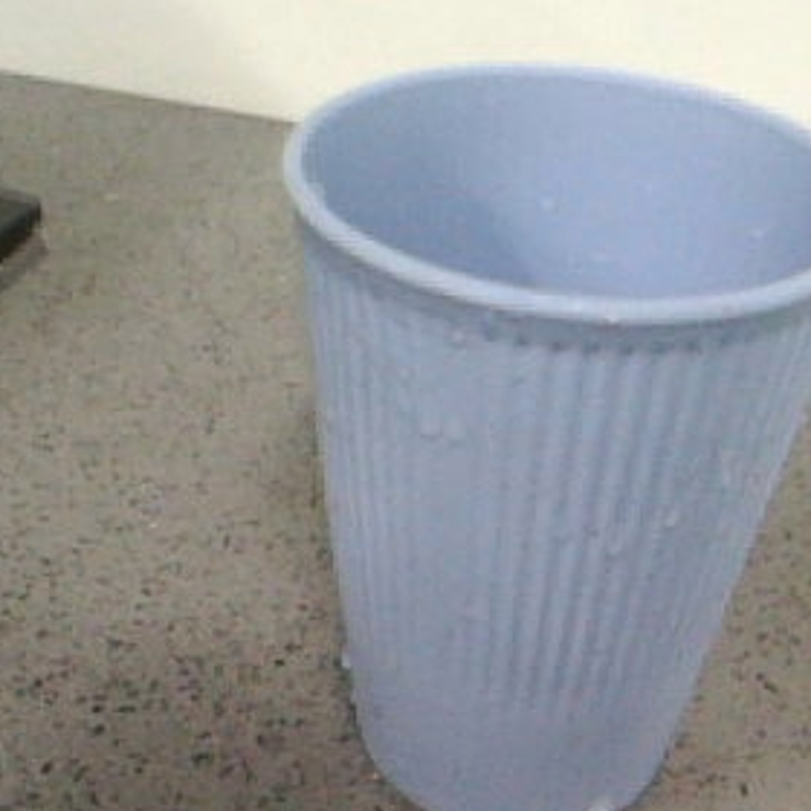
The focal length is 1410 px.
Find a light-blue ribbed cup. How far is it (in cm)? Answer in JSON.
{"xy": [580, 273], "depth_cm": 23.4}
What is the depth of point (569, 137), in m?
0.226
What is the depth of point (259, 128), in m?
0.480
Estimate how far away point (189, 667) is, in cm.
26.5
